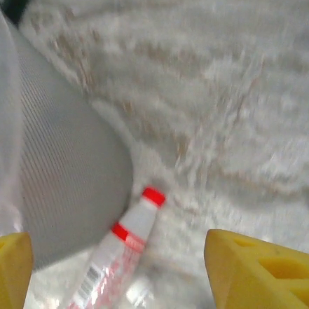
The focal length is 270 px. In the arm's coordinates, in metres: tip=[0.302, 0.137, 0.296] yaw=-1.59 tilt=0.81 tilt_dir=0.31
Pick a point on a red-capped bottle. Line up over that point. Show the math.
Red-capped bottle: pixel (125, 242)
Spot straight below the gripper: (189, 232)
Gap right in the image ≈ -0.071 m
Gap up in the image ≈ -0.010 m
Image right, in the arm's axes = (cos(yaw), sin(yaw)) = (cos(-1.59), sin(-1.59)) = (-0.019, -1.000)
Image up, in the arm's axes = (-sin(yaw), cos(yaw)) = (1.000, -0.019)
Move = gap right × image right + gap up × image up = -0.071 × (-0.019, -1.000) + (-0.010) × (1.000, -0.019) = (-0.009, 0.071) m
New position = tip + move = (0.302, 0.137) + (-0.009, 0.071) = (0.293, 0.208) m
Distance to move = √((-0.009)² + 0.071²) = 0.072 m
Lined up to begin with (within 0.02 m)? 0.072 ≥ 0.02, so no
